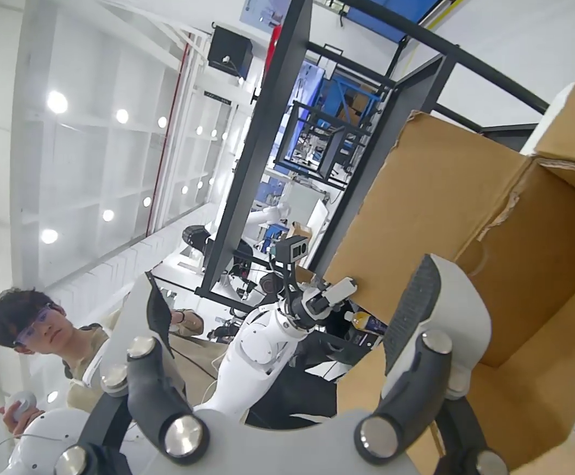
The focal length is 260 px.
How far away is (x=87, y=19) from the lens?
274.1 centimetres

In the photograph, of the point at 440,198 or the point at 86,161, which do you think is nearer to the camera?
the point at 440,198

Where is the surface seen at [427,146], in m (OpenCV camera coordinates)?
(0.157, -0.100, 0.292)

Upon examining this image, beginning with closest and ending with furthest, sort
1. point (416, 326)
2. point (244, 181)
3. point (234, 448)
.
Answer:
point (234, 448) < point (416, 326) < point (244, 181)

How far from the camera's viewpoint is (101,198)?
153.09 inches

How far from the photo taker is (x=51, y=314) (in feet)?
2.52

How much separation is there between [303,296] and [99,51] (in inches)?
163.38

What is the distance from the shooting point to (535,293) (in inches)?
11.15

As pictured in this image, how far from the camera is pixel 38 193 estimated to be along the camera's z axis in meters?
2.98

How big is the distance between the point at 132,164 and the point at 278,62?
14.657 ft

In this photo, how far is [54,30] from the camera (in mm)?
2489

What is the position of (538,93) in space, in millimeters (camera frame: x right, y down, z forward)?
(1144, -661, 1109)

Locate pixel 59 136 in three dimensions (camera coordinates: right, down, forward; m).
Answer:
(-2.618, -1.143, 2.984)

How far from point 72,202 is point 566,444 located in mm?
4500

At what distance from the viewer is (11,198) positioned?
8.399 ft

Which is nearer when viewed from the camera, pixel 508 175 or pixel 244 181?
pixel 508 175

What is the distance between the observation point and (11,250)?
2684 mm

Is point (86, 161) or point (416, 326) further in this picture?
point (86, 161)

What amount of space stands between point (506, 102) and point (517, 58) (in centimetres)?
31.3

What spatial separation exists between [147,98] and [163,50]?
28.67 inches

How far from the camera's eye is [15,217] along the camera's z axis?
8.714 ft

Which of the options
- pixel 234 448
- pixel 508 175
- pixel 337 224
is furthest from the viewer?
pixel 337 224

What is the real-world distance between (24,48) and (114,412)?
355.1 centimetres
